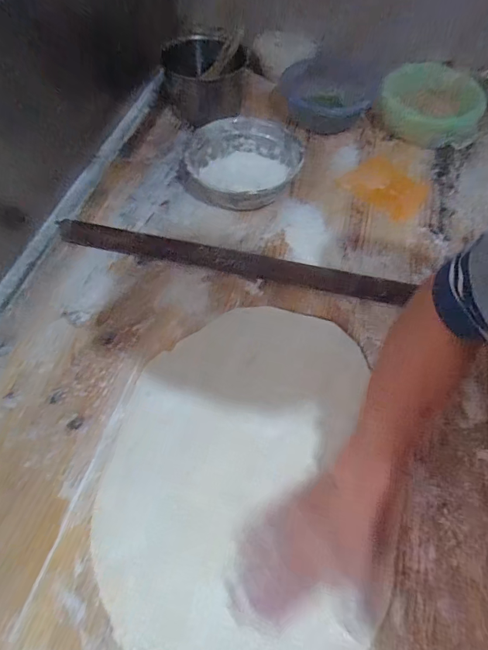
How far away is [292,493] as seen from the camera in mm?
374

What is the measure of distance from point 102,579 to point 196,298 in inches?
13.83

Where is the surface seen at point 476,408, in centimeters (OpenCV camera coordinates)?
(29.4, 10.6, 43.6)

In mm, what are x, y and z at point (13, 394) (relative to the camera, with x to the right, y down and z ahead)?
(-290, 88, 439)

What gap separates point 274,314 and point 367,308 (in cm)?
14.2

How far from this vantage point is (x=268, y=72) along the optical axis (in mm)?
795

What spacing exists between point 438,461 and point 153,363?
1.230 ft

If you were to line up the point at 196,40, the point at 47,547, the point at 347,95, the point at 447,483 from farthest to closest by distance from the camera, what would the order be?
1. the point at 347,95
2. the point at 196,40
3. the point at 447,483
4. the point at 47,547

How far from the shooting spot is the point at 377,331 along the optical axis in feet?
1.625

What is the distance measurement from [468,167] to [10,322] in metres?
0.852

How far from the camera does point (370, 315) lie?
51.1 centimetres

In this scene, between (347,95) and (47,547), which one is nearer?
(47,547)

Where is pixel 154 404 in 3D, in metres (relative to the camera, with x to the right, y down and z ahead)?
(-0.112, 0.100, 0.431)

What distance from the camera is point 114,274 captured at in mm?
539

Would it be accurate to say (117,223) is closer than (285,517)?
No

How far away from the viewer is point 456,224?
60.9 cm

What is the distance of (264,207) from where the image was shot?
60.8cm

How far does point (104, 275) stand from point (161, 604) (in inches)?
16.71

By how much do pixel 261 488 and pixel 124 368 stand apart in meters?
0.232

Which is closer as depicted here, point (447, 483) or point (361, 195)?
point (447, 483)

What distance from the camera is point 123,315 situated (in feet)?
1.653

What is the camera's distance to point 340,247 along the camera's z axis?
0.578 m

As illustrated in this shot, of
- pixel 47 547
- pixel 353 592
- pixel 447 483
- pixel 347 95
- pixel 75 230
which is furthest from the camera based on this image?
pixel 347 95
